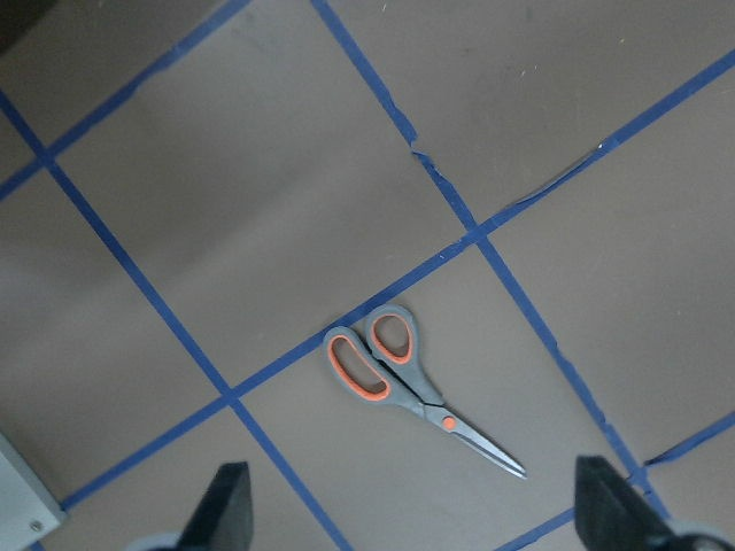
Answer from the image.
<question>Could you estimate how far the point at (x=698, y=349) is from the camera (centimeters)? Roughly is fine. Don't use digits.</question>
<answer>Forty-one centimetres.</answer>
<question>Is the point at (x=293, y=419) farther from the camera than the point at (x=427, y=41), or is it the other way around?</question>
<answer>The point at (x=293, y=419).</answer>
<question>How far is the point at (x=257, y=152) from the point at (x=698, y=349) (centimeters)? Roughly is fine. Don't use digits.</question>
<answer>Thirty-seven centimetres.</answer>
